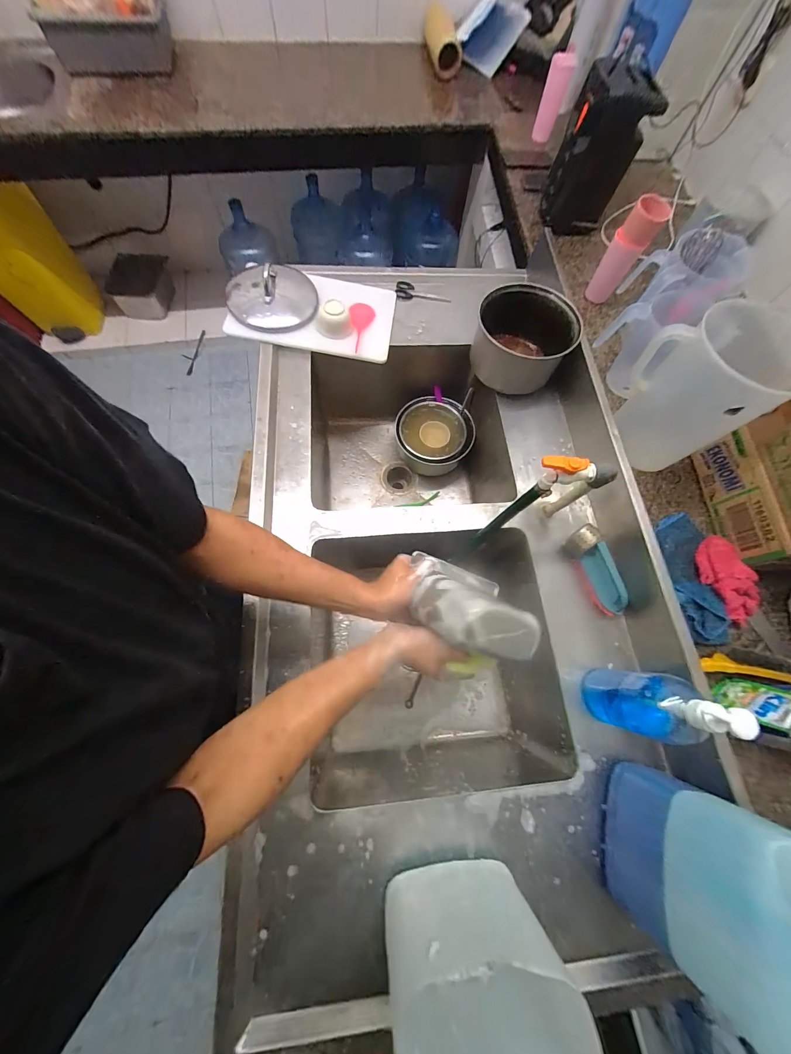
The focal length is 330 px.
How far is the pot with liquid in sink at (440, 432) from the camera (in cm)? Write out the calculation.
Edge pixels: (395, 435), (475, 435)
Actual span across the view: about 25.5 cm
Span in the image = 475 - 395 = 80 px
Distance = focal length * actual span / span in the image = 330 * 25.5 / 80 = 105.2 cm
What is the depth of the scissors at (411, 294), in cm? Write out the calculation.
Edge pixels: (394, 289), (450, 302)
Actual span across the view: about 16.0 cm
Span in the image = sqrt((450 - 394)^2 + (302 - 289)^2) = 57 px
Distance = focal length * actual span / span in the image = 330 * 16.0 / 57 = 92.6 cm
